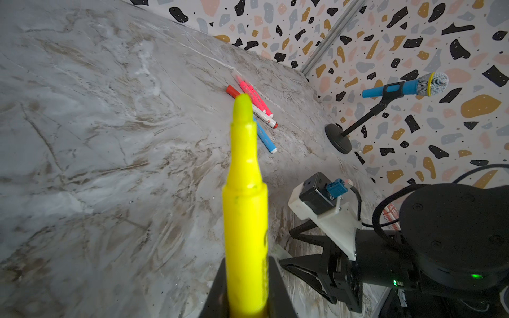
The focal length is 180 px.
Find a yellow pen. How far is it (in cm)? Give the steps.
Position in the image: (244, 190)
Edge pixels: (223, 206), (267, 205)
Span in the image = sqrt((267 - 223)^2 + (206 - 205)^2) = 44 px
Real span: about 1.4 cm
Distance from the camera = focal length * real span / span in the image = 180 * 1.4 / 44 = 5.7 cm
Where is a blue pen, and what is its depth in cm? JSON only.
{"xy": [262, 134], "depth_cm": 39.1}
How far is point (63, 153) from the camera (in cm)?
19.6
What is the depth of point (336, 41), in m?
0.72
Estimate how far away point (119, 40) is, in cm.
31.9
